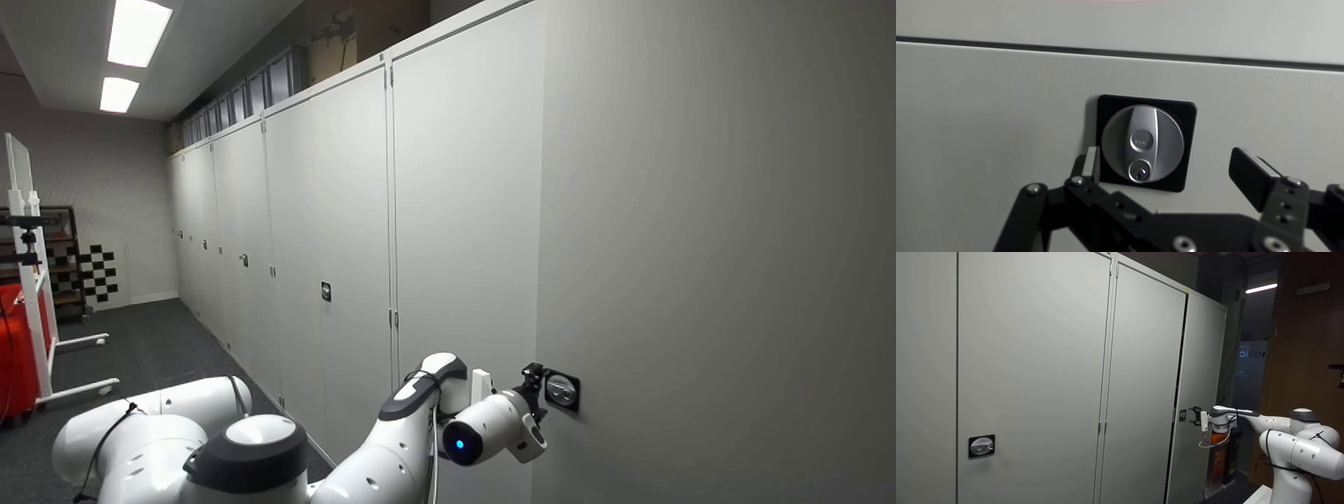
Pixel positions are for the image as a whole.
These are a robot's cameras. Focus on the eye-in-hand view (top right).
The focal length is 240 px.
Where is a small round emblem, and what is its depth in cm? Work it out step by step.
Position in the image: (1142, 140)
Endpoints: (1131, 139), (1152, 139)
Span in the image = 1152 − 1131 = 21 px
Actual span ≈ 1.9 cm
Distance = focal length × actual span / span in the image = 240 × 1.9 / 21 = 21.7 cm
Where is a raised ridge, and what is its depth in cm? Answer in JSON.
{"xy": [1143, 119], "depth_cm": 21.8}
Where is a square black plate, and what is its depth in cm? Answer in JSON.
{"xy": [1184, 115], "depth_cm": 21.8}
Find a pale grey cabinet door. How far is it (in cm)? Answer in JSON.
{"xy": [983, 140], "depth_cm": 26.3}
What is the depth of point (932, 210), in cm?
29.5
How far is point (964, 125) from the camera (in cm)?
26.4
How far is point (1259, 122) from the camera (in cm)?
21.7
